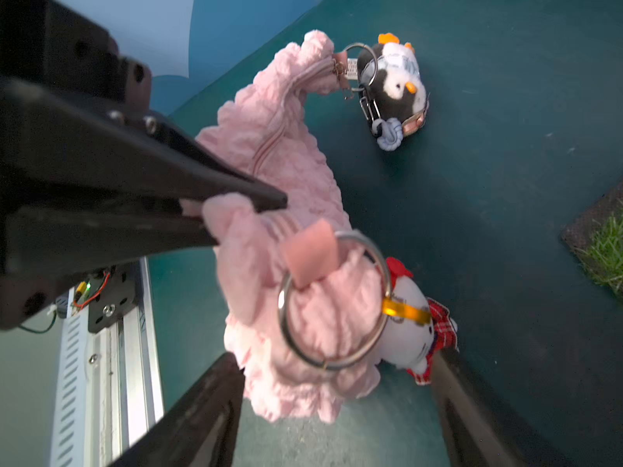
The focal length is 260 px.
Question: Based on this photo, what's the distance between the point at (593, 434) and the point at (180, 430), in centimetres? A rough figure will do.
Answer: 23

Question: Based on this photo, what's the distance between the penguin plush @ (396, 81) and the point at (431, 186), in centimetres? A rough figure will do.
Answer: 11

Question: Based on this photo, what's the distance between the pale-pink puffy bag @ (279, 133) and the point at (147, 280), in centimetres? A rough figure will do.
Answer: 29

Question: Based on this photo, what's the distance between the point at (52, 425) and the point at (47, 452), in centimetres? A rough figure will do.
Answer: 2

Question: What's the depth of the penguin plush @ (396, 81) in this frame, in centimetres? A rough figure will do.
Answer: 26

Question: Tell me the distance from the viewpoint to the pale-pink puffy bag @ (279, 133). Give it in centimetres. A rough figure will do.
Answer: 18

